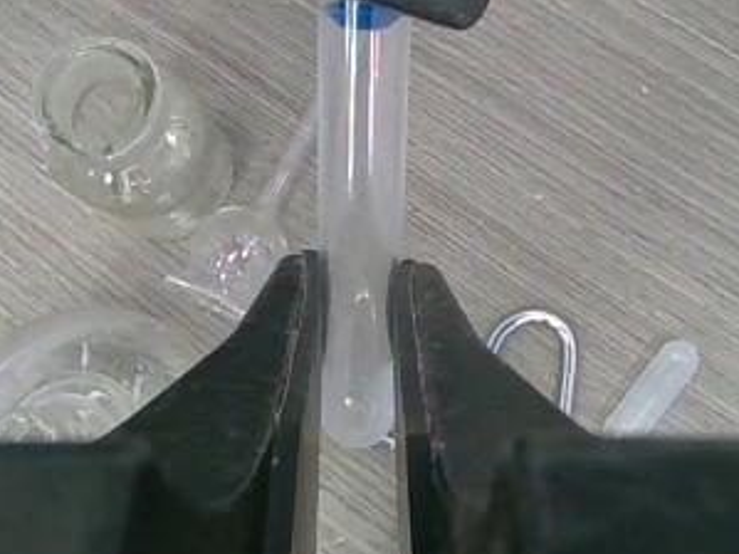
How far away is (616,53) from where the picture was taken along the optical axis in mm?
329

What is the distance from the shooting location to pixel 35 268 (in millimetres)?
326

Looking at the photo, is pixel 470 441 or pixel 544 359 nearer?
pixel 470 441

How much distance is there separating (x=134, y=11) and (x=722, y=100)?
0.682 ft

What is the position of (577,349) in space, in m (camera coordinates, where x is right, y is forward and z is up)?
(0.066, 0.313, -0.023)

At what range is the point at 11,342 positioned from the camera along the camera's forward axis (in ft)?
1.057

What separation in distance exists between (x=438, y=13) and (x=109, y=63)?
161 mm

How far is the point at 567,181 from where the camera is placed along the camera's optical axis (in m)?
0.323

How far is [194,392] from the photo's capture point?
9.4 centimetres

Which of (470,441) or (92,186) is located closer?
(470,441)

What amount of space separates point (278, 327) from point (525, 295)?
8.42 inches

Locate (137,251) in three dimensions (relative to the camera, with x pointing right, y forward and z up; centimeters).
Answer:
(-7.8, 32.6, 0.9)

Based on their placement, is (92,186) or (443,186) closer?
(92,186)

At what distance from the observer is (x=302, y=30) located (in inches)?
13.19

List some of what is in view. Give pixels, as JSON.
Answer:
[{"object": "clear test tube", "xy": [357, 181]}]

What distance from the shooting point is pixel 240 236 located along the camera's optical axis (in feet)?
1.062

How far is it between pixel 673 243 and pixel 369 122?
211mm

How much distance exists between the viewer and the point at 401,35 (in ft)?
0.429
